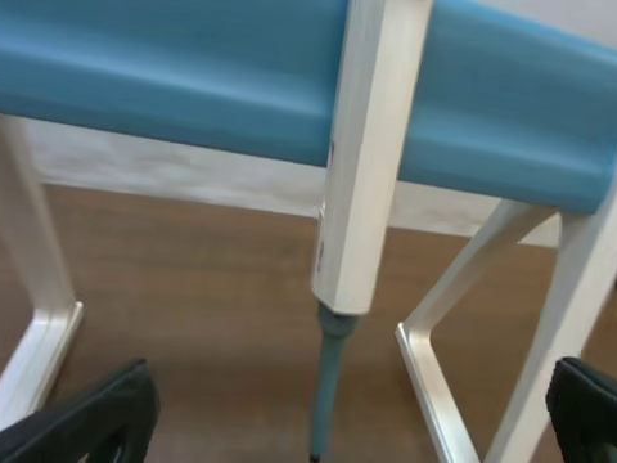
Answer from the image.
If the arm swaps the places of the blue bar at pixel x=149, y=64 and the pipette at pixel x=361, y=153, which way does the pipette at pixel x=361, y=153 travel in the image, right or left?
Left.
If a cursor that belongs on the pipette at pixel x=361, y=153 sat on the blue bar at pixel x=149, y=64 instead, which way would it be off, right or left?
Left.
Reading the photo row by row from the top, which of the pipette at pixel x=361, y=153 or the blue bar at pixel x=149, y=64 would you reach first?
The blue bar.
